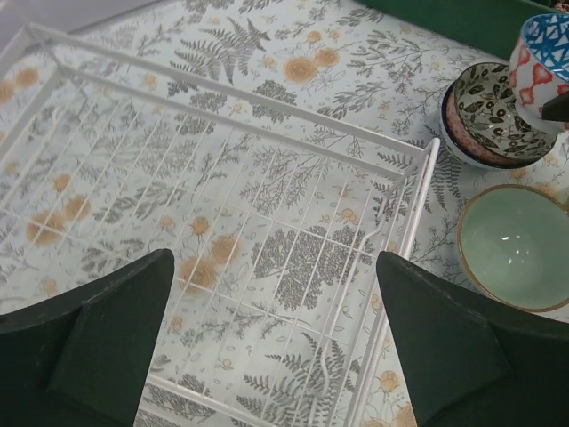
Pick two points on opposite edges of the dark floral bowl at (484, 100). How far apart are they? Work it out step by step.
True size: about 11.5 cm
Edges: (466, 69), (532, 160)
Size in pixels = sqrt((532 - 466)^2 + (160 - 69)^2) = 112 px
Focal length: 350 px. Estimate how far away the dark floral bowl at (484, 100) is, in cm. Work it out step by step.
Distance = focal length * true size / size in pixels = 350 * 11.5 / 112 = 35.9 cm
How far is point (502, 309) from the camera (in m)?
0.086
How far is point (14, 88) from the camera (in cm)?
44.0
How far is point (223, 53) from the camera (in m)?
0.456
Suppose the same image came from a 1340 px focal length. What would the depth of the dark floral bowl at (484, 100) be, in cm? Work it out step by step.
Distance = focal length * true size / size in pixels = 1340 * 11.5 / 112 = 137.6 cm
